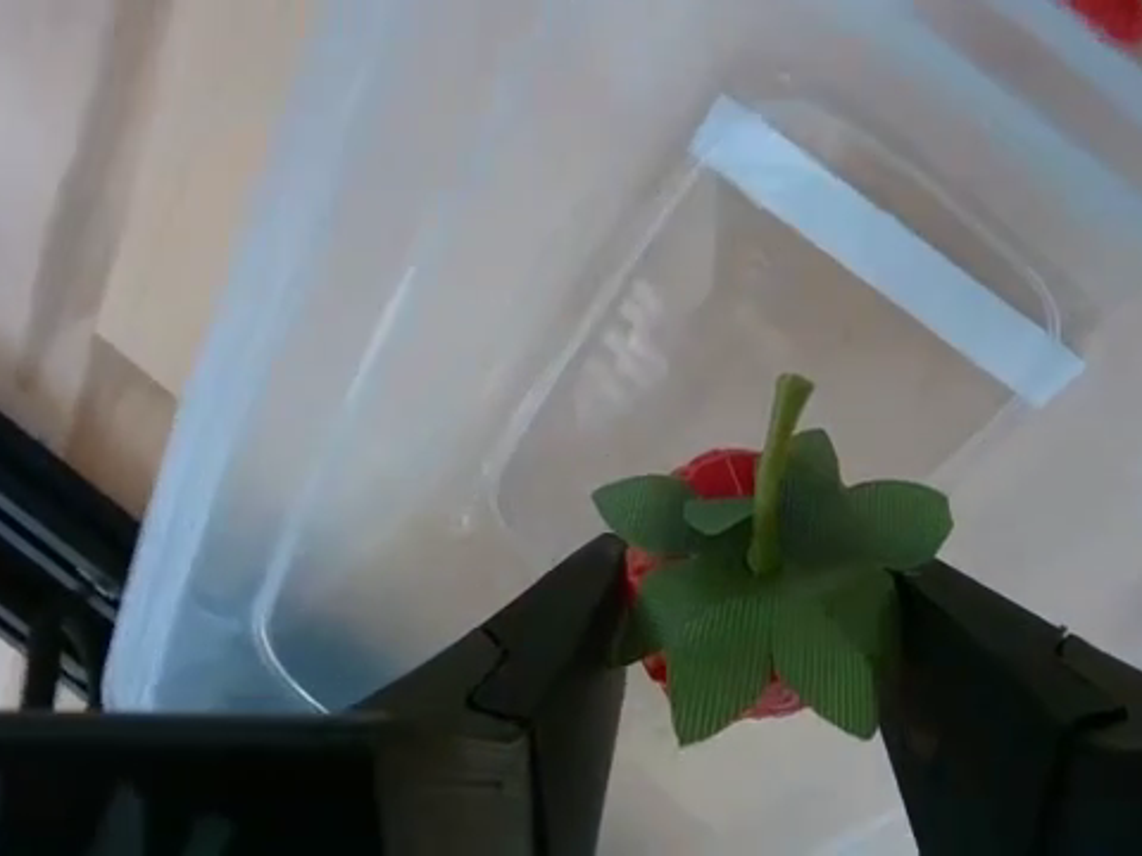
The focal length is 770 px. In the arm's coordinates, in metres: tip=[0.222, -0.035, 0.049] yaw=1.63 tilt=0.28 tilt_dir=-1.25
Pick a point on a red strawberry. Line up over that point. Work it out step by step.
Red strawberry: at (748, 595)
Where the gripper would land: (725, 570)
Gap right in the image ≈ 0.006 m
Gap up in the image ≈ 0.012 m, ignoring height (the point only appears below the landing spot because of the viewpoint)
Image right, in the arm's axes = (cos(yaw), sin(yaw)) = (cos(1.63), sin(1.63)) = (-0.059, 0.998)
Image up, in the arm's axes = (-sin(yaw), cos(yaw)) = (-0.998, -0.059)
Move = gap right × image right + gap up × image up = 0.006 × (-0.059, 0.998) + 0.012 × (-0.998, -0.059) = (-0.012, 0.005) m
Goal = tip + move = (0.222, -0.035) + (-0.012, 0.005) = (0.210, -0.030) m
Length of the move = √((-0.012)² + 0.005²) = 0.013 m
Lined up before moving (within 0.02 m)? 0.013 < 0.02, so yes
